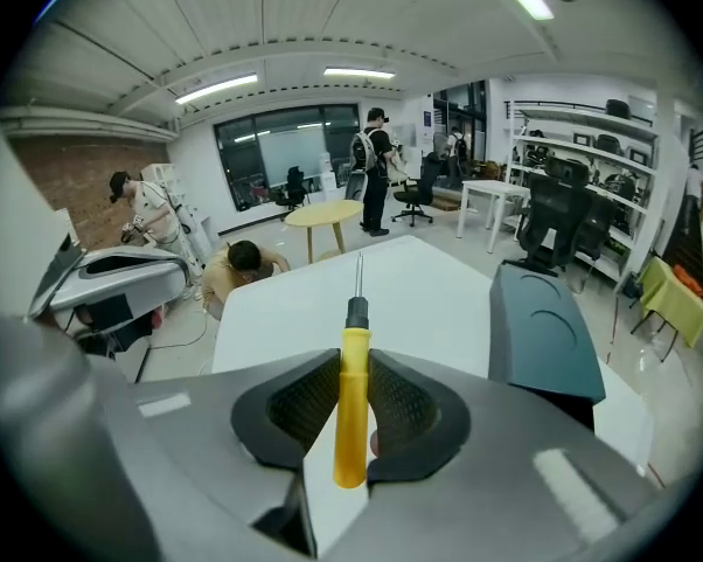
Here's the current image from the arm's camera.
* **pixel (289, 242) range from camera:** 293.4 cm.
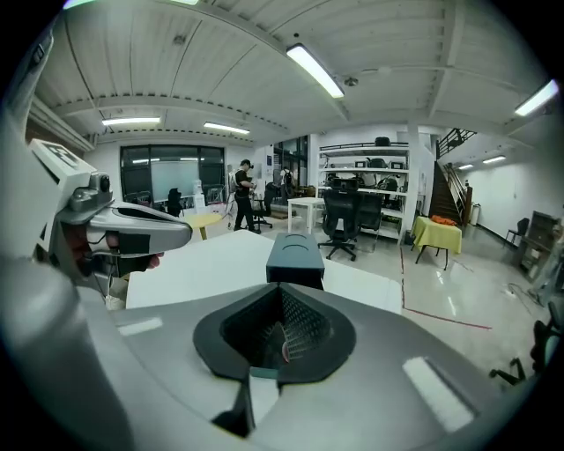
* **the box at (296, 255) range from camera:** 38.1 cm.
